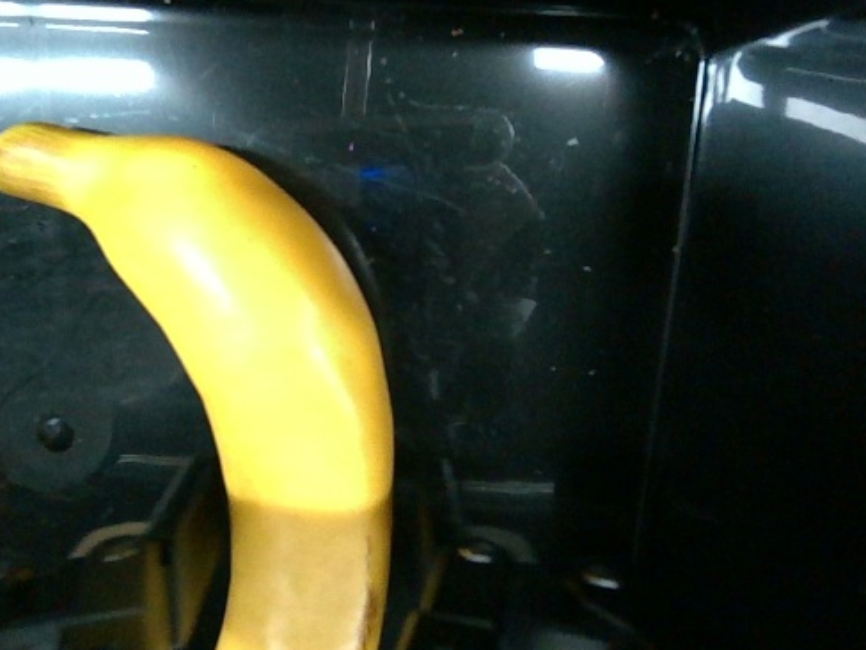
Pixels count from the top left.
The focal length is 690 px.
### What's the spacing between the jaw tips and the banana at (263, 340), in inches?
2.4 in

